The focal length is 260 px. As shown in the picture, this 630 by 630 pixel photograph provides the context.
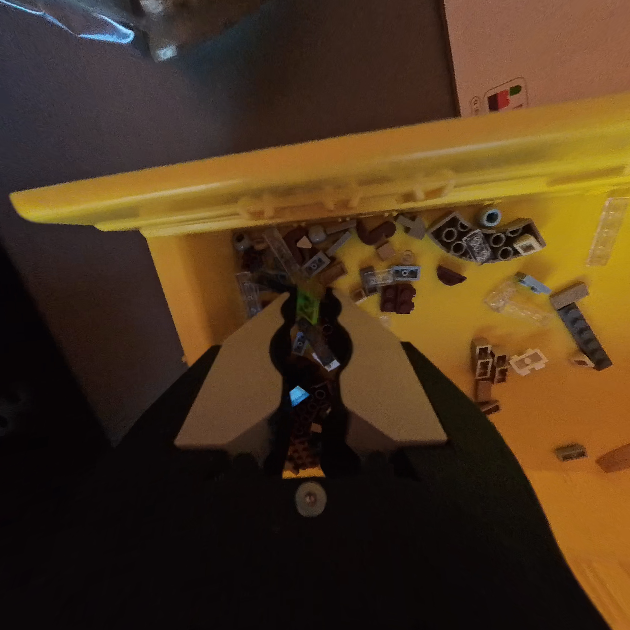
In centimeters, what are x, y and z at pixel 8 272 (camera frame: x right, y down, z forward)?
(-19.7, -2.7, 17.0)

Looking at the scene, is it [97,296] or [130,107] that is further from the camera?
[97,296]

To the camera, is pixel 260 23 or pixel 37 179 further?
pixel 37 179

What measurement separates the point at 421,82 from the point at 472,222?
0.067 metres

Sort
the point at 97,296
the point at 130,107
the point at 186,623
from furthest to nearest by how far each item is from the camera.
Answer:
the point at 97,296, the point at 130,107, the point at 186,623

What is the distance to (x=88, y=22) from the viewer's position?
87 millimetres

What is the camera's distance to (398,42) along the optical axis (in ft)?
0.373

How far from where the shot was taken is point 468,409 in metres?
0.072

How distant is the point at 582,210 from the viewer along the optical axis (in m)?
0.128

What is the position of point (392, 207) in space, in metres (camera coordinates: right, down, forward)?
(0.027, -0.037, 0.092)

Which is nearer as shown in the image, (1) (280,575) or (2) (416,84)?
(1) (280,575)

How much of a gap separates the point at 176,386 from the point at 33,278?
179 millimetres

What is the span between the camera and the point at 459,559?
0.043 metres

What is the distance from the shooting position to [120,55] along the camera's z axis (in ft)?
0.412

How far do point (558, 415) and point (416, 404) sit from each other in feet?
0.542

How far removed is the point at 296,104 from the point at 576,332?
18.9 cm

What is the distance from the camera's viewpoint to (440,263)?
5.66 inches

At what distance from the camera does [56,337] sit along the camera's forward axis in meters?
0.190

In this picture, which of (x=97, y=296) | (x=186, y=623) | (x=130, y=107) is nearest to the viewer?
(x=186, y=623)

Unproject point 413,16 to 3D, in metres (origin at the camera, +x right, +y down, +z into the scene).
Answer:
(0.041, -0.125, 0.110)

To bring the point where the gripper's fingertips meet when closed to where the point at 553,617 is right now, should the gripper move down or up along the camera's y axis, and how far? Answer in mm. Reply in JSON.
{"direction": "down", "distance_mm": 56}

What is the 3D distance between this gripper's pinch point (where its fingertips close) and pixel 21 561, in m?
0.257

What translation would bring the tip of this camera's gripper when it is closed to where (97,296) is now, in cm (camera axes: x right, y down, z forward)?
(-14.2, 0.1, 2.2)

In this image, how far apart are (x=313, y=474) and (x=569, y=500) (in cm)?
16.9

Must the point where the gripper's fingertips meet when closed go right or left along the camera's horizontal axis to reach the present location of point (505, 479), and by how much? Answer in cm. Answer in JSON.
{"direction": "right", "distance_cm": 4.3}

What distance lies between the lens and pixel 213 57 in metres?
0.122

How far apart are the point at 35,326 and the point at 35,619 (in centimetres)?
21.0
